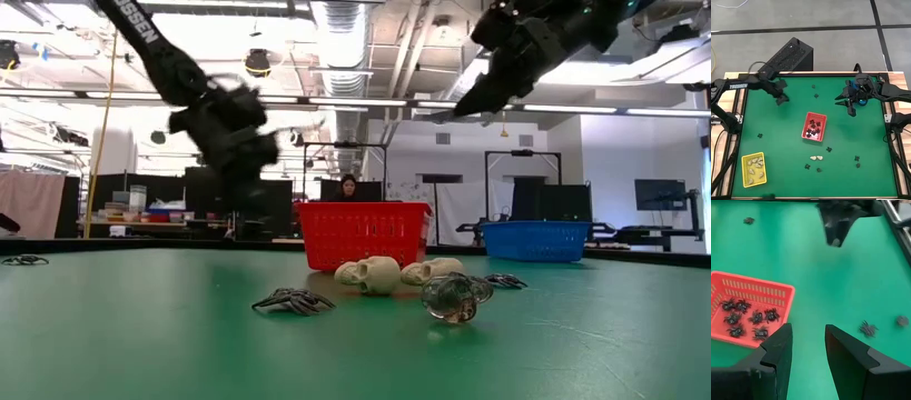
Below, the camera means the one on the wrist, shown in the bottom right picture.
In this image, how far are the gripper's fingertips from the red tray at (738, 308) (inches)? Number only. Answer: 10.0
